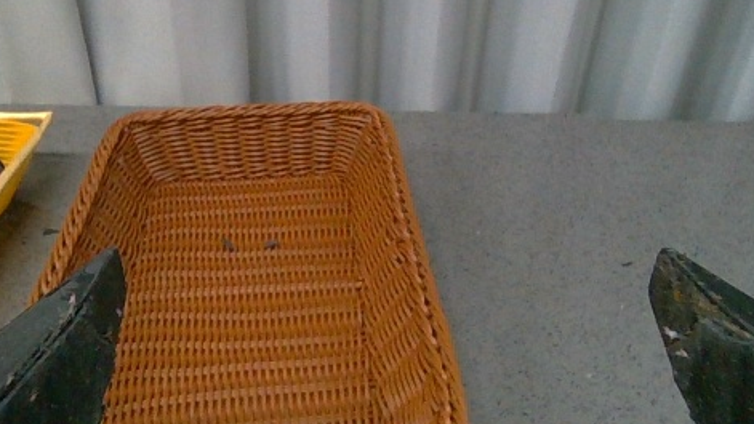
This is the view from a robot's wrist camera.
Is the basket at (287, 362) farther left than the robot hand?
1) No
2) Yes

2

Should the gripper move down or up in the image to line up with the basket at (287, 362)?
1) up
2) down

2

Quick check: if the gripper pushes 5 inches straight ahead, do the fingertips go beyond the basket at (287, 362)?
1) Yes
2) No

2

